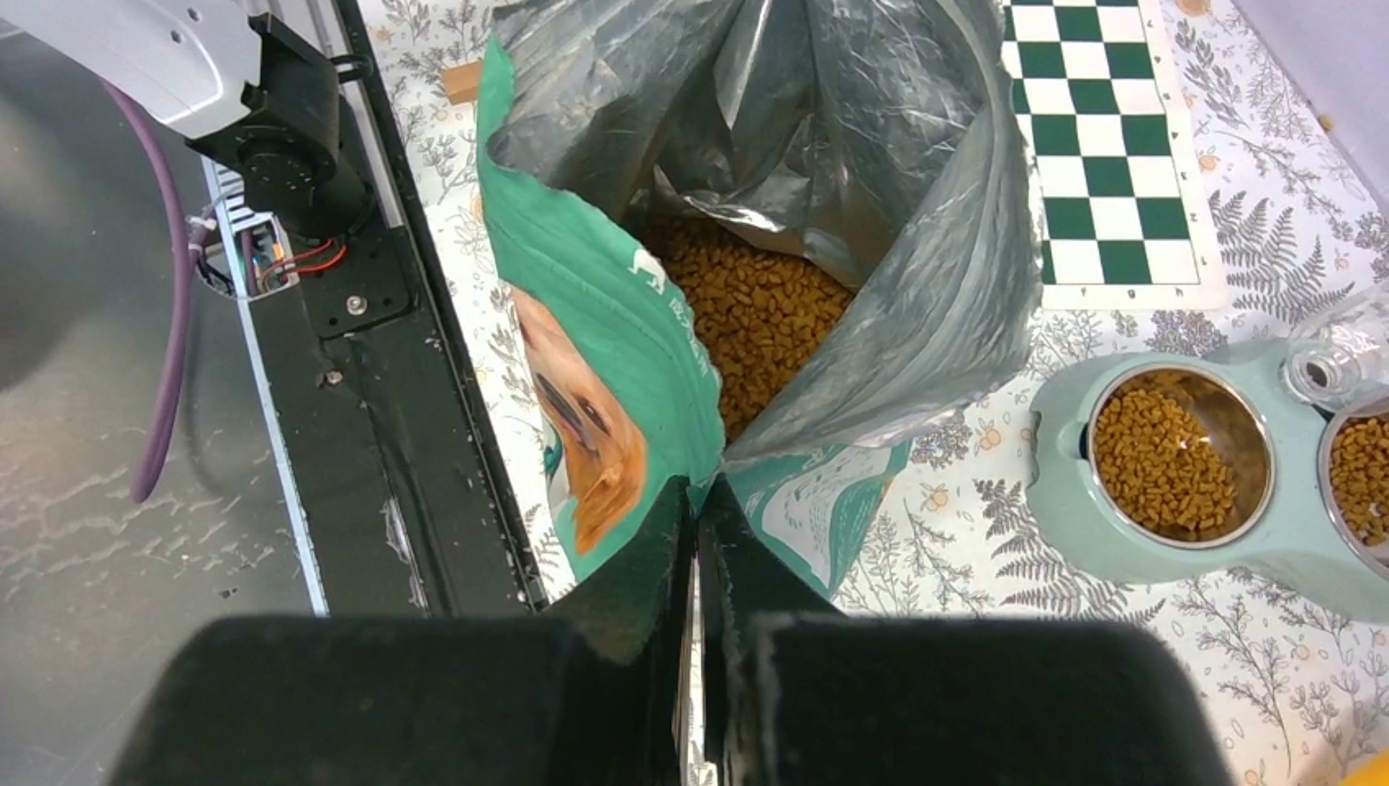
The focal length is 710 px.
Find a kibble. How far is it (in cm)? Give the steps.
Pixel: (1165, 474)
Endpoints: (1113, 400), (1212, 538)
Apparent span = √((1212 - 1113)² + (538 - 400)²) = 170 px
Real span ≈ 10.5 cm
Depth = focal length × real span / apparent span = 710 × 10.5 / 170 = 43.9 cm
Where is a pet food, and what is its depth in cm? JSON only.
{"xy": [1347, 478], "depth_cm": 47.4}
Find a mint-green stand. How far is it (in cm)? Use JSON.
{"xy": [1294, 549], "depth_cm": 42.9}
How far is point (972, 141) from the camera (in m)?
0.157
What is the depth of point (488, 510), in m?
0.476
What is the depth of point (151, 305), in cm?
51.0
